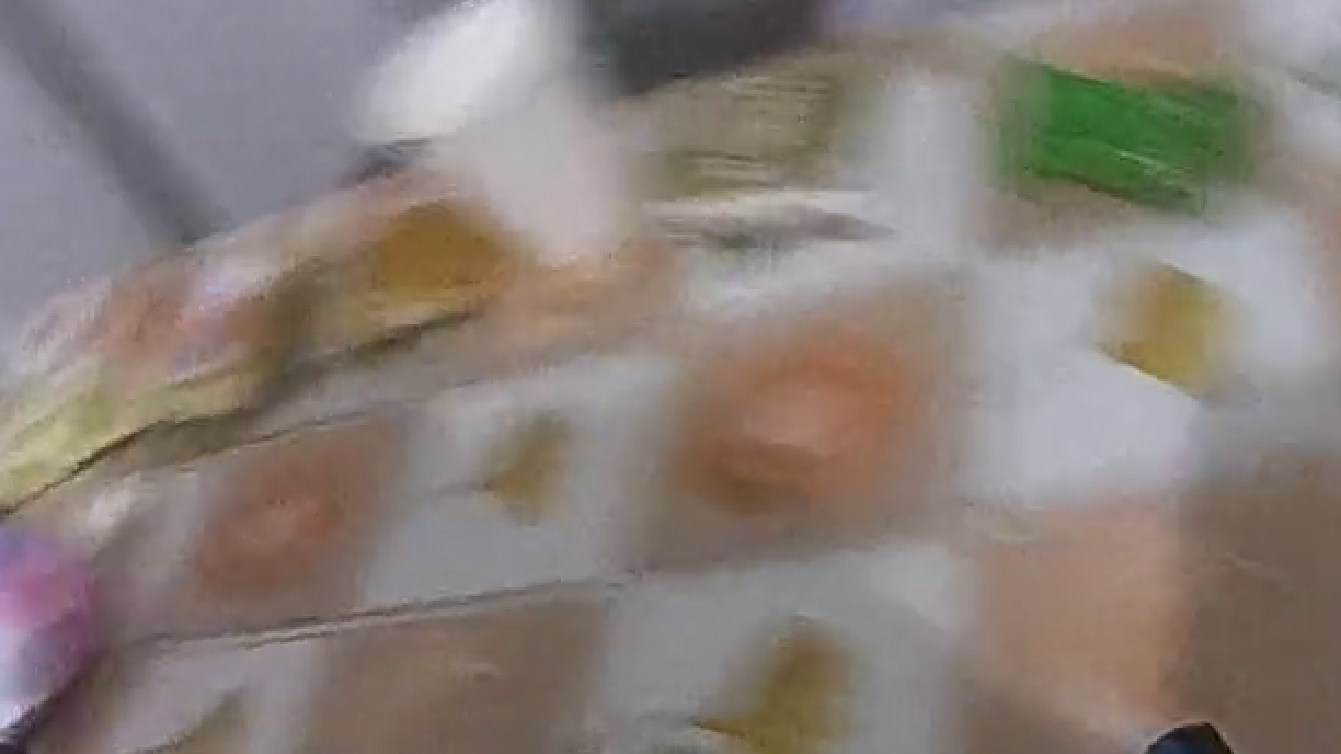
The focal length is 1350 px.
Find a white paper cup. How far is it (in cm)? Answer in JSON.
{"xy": [491, 90], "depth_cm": 44.7}
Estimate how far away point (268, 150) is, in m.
1.400
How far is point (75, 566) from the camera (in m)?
0.496
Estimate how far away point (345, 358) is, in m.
0.543
